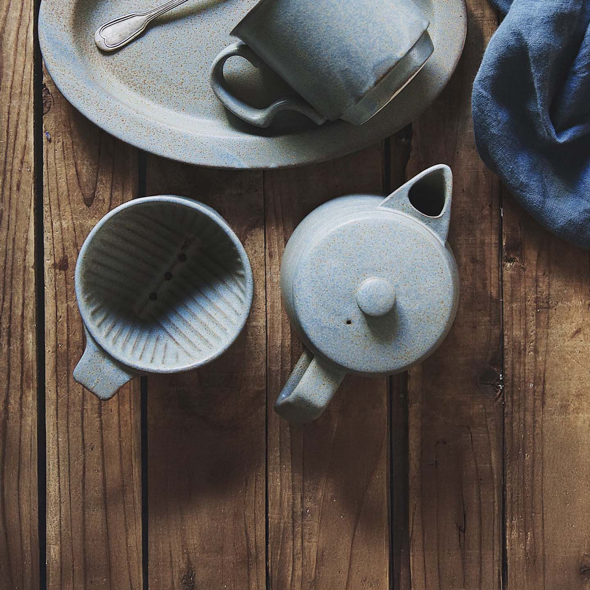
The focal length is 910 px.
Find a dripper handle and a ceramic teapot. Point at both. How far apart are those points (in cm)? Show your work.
Dripper handle: pixel (100, 370), depth ≈ 56.7 cm
Ceramic teapot: pixel (368, 288), depth ≈ 53.8 cm
Gap across the image ≈ 17.1 cm
Depth gap = 56.7 − 53.8 = 2.9 cm
Distance = √(gap across the image² + depth gap²) = √(17.1² + 2.9²) = 17.3 cm
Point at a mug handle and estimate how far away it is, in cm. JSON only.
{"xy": [245, 108], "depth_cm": 58.9}
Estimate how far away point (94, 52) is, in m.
0.608
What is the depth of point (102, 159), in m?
0.622
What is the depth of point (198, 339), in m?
0.609
